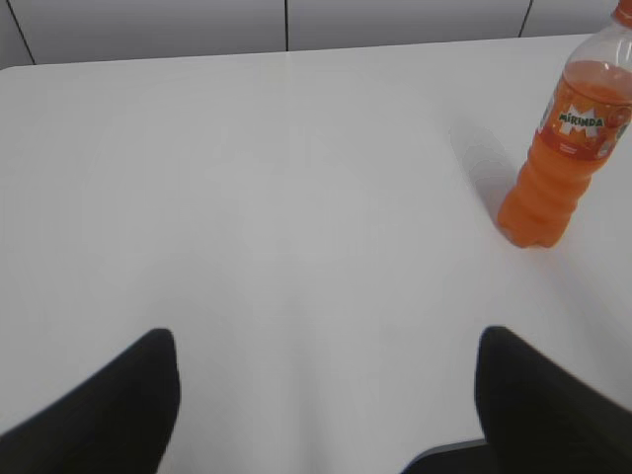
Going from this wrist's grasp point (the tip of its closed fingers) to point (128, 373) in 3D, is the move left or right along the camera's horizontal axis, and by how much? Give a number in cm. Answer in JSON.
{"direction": "left", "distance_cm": 3.9}

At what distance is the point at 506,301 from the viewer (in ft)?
1.28

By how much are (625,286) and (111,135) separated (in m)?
0.52

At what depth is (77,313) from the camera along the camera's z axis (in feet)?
1.26

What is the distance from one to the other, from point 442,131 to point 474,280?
0.20m

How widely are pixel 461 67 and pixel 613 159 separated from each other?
21.6 centimetres

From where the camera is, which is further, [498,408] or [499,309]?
[499,309]

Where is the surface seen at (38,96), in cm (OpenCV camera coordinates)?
(-33.2, -14.9, 58.5)

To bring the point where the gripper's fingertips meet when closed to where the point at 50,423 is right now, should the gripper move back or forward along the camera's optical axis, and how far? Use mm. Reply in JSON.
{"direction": "back", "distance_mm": 40}

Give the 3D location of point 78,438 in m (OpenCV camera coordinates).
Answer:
(-0.037, 0.034, 0.076)

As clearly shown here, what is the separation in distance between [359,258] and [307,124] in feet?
0.64

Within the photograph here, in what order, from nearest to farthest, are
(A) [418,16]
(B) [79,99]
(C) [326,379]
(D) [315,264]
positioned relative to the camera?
(C) [326,379], (D) [315,264], (B) [79,99], (A) [418,16]

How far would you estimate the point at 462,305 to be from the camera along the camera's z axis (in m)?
0.39

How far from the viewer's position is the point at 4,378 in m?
0.35

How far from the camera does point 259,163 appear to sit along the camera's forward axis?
1.650ft

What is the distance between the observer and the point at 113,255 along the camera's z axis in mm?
423

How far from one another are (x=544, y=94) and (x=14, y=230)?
58.5cm

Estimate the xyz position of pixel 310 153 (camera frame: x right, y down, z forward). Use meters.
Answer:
(-0.006, -0.071, 0.514)

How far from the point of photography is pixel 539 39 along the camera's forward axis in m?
0.67

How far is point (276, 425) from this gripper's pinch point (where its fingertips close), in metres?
0.23

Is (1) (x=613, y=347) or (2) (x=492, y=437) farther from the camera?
(1) (x=613, y=347)

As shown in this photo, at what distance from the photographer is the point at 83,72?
0.62 metres

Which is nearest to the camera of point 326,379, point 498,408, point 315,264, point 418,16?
point 498,408

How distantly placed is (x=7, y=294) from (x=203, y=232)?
16.2 centimetres

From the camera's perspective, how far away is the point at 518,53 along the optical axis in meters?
0.65

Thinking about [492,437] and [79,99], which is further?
[79,99]

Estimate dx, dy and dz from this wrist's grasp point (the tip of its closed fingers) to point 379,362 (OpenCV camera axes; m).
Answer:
(0.044, 0.069, 0.237)
